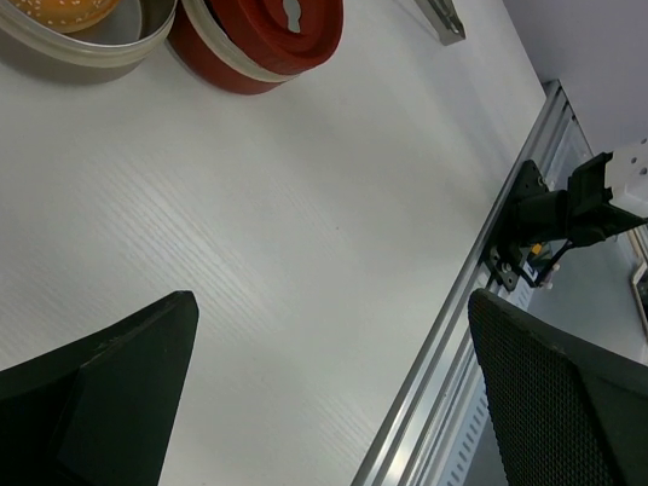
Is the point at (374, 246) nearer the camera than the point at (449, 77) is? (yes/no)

yes

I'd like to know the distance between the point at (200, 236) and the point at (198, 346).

7.5 cm

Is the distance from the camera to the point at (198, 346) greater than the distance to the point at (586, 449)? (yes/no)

yes

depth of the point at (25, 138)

26.4 cm

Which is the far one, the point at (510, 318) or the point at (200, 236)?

the point at (200, 236)

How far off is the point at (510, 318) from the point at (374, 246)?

32.9 cm

